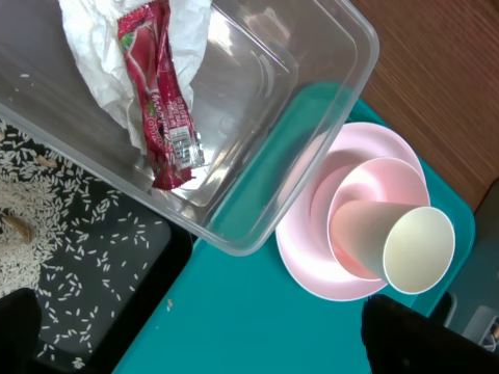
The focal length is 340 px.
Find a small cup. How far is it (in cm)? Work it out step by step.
Location: (394, 235)
Endpoints: (387, 280), (396, 203)
Span in the image = √((396 - 387)² + (280 - 203)²) = 78 px
Actual span ≈ 6.6 cm
Depth = focal length × actual span / span in the image = 340 × 6.6 / 78 = 28.8 cm
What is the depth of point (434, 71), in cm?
38.2
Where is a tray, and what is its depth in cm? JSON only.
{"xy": [244, 323], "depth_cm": 34.8}
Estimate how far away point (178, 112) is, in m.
0.27
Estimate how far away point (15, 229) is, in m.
0.28
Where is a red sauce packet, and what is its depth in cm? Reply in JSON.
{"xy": [150, 27], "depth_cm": 24.4}
